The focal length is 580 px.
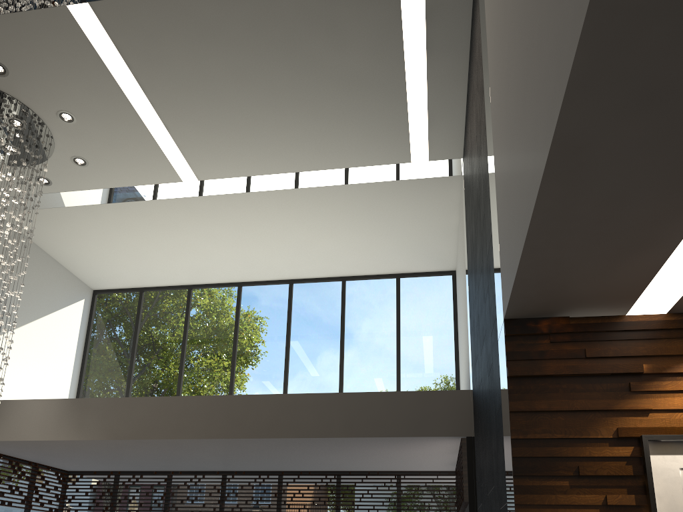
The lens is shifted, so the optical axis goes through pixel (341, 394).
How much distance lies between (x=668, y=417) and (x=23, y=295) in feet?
27.3

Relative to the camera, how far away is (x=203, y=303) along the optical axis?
9515mm

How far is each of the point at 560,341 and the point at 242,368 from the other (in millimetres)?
6642

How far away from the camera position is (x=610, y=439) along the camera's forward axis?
283cm

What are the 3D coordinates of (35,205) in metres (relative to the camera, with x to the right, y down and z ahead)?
(-3.24, -2.00, 6.09)

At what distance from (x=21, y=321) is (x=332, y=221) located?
15.2ft

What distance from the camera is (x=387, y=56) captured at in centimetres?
521

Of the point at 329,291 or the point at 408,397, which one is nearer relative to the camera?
the point at 408,397

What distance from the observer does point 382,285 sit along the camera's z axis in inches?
358

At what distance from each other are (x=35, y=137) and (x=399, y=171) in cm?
395

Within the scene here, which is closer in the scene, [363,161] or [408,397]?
[408,397]

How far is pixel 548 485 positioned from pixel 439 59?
4243mm

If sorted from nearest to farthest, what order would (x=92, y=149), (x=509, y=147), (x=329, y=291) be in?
(x=509, y=147) < (x=92, y=149) < (x=329, y=291)

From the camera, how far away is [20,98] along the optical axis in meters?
5.79

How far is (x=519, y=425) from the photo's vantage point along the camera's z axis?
9.56ft

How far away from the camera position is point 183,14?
486 centimetres

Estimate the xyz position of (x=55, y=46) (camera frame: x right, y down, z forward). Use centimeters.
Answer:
(-259, -314, 519)

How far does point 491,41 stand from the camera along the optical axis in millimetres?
3407

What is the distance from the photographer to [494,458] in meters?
3.73

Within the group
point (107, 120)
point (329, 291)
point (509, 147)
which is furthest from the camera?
point (329, 291)

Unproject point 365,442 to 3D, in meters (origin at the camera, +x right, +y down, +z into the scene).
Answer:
(0.27, 0.53, 6.29)

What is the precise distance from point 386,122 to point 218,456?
14.4 feet

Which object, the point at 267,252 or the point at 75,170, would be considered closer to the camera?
the point at 75,170
